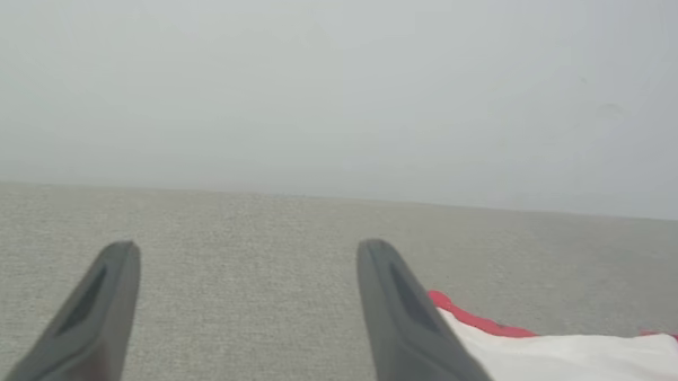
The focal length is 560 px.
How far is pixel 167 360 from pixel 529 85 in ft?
1.82

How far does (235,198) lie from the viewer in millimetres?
467

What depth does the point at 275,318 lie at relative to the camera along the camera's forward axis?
12.83 inches

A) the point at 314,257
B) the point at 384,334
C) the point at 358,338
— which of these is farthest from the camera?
the point at 314,257

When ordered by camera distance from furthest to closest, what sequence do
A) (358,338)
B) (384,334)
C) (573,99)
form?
(573,99), (358,338), (384,334)

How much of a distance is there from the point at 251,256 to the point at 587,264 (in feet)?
0.91

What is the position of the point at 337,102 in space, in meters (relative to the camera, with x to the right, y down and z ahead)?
(-0.004, -0.100, 0.632)

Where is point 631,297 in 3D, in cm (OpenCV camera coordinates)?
(21.8, 8.1, 43.9)

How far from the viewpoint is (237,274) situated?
0.36 metres

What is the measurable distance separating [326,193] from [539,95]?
0.28 metres

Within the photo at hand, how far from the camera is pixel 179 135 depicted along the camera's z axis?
60.2cm

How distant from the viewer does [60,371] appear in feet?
0.22

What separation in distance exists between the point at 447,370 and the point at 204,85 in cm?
55.0

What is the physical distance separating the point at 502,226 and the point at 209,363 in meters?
0.32

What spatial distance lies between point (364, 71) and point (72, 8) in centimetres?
30.9

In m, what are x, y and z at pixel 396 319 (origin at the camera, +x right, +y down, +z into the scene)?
(0.008, 0.019, 0.083)

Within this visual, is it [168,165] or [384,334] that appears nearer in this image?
[384,334]

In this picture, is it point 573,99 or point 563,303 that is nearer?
point 563,303

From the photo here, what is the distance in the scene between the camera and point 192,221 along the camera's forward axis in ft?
1.37

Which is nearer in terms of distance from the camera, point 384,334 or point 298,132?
point 384,334

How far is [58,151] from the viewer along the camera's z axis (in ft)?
1.89

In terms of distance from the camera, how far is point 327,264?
15.38 inches

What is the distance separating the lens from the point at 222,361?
0.29 metres
